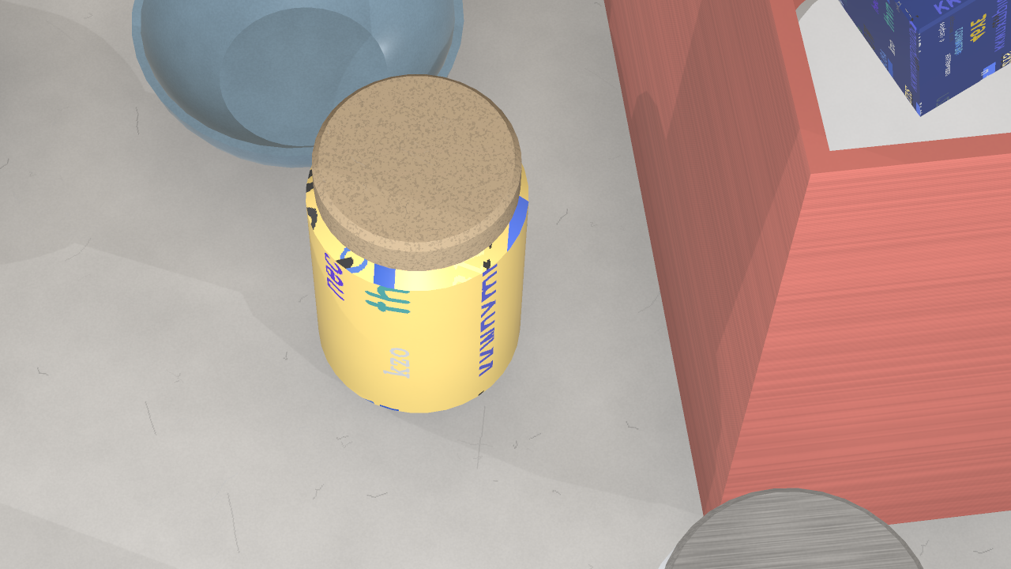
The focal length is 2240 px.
- Does the gap between the lens and the bowl @ (283, 63) exceed 1.2 metres? Answer yes or no.
= No.
- In this picture, how far from the camera is the surface at (298, 220)? Use m. No need to be exact.
= 0.76
- Is the surface at (514, 45) more distant from the camera than 1 metre? Answer yes or no.
= No.
- How far off is the jar @ (418, 242) from the bowl @ (283, 63)? Use m. No need to be exact.
= 0.17
- How far is the jar @ (418, 242) from where the picture was taken? Use m. No need to be exact.
= 0.63
- what is distance between the surface at (432, 124) and the surface at (950, 122)
Use m. No need to be exact.
= 0.15
- Give the depth of the surface at (950, 122) relative to the camera. Use m. No need to be exact.
= 0.66
- Camera-to-surface at (942, 452) range? Use m. No need to be exact.
= 0.66
